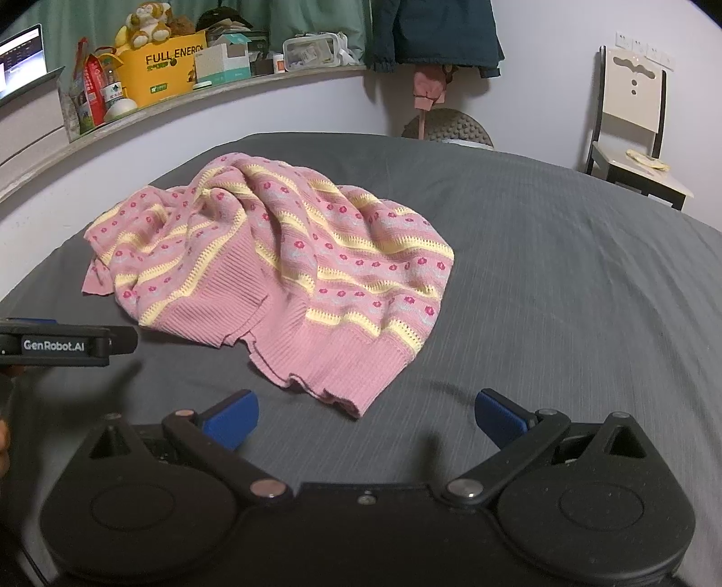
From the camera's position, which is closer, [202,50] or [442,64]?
[202,50]

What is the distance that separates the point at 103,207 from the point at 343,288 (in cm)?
53.4

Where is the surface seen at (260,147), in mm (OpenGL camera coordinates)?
(-224, 347, -618)

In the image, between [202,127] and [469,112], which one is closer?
[202,127]

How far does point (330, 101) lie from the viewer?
1.06 m

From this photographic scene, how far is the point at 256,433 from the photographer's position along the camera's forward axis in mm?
181

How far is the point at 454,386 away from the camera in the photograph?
204 millimetres

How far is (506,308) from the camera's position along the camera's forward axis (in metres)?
0.26

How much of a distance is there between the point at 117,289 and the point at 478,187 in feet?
1.50

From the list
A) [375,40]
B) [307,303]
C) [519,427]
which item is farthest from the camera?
[375,40]

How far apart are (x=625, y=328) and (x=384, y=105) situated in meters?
1.63

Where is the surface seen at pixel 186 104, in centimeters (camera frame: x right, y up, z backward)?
(-39.0, 44.8, -54.1)

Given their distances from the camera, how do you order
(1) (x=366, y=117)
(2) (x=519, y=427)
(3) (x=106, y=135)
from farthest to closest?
(1) (x=366, y=117)
(3) (x=106, y=135)
(2) (x=519, y=427)

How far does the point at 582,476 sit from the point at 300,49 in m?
1.52

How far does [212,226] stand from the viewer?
0.883 feet

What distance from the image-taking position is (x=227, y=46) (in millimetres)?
783

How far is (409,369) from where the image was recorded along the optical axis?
0.21 metres

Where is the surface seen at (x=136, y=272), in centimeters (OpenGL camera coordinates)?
(-21.6, 3.8, -26.0)

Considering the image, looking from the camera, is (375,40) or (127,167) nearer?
(127,167)

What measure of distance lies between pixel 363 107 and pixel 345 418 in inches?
57.67

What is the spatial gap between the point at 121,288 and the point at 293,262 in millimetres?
166

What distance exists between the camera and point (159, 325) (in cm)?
22.4

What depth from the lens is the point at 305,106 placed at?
935 millimetres
